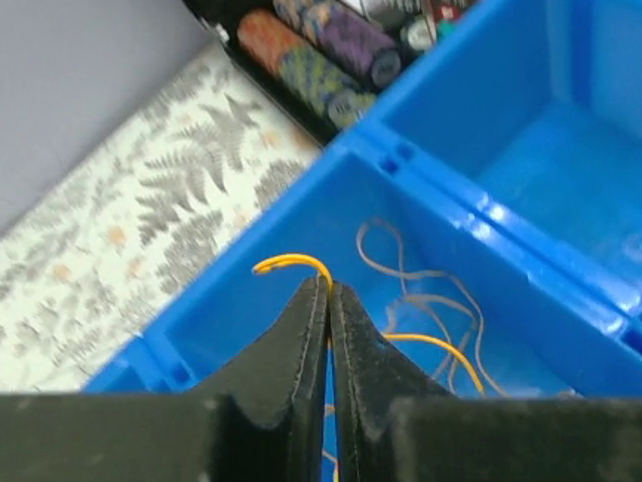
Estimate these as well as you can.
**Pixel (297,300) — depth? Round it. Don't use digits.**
Thirteen centimetres.

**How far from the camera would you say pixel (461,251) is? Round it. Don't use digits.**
Twenty-eight centimetres.

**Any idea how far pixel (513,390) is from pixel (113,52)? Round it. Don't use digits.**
Forty-four centimetres.

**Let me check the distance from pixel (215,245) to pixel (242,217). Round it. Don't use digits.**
Three centimetres.

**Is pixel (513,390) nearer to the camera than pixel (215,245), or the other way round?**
Pixel (513,390).

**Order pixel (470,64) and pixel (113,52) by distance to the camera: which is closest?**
Pixel (470,64).

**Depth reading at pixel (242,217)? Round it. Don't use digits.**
Forty-six centimetres.

